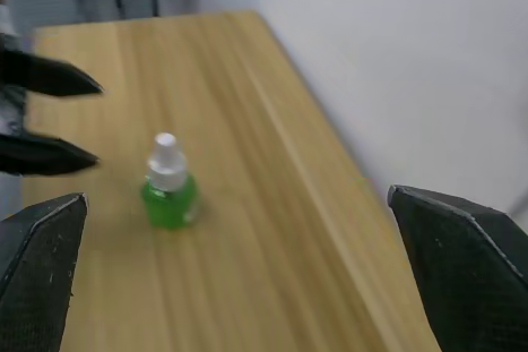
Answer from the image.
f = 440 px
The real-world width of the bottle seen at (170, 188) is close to 0.036 meters.
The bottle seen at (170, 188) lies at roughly 0.324 meters from the camera.
